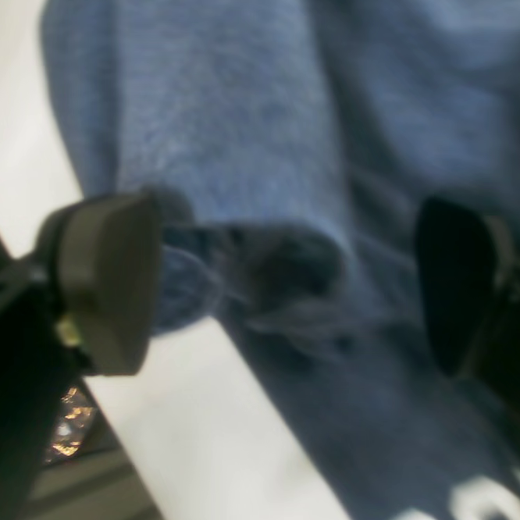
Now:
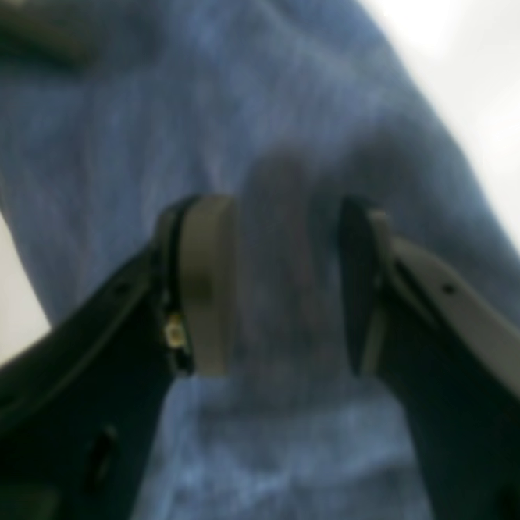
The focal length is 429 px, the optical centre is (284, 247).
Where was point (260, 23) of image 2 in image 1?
out of view
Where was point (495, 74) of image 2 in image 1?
out of view
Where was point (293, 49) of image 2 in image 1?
out of view
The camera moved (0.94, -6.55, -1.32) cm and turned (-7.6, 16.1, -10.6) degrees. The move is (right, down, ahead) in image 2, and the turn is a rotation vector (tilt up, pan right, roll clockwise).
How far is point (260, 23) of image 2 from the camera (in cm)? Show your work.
Same point in image 1: out of view, so can't triangulate
Depth ≈ 15.8 cm
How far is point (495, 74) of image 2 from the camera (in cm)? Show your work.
Same point in image 1: out of view, so can't triangulate
Depth ≈ 17.0 cm
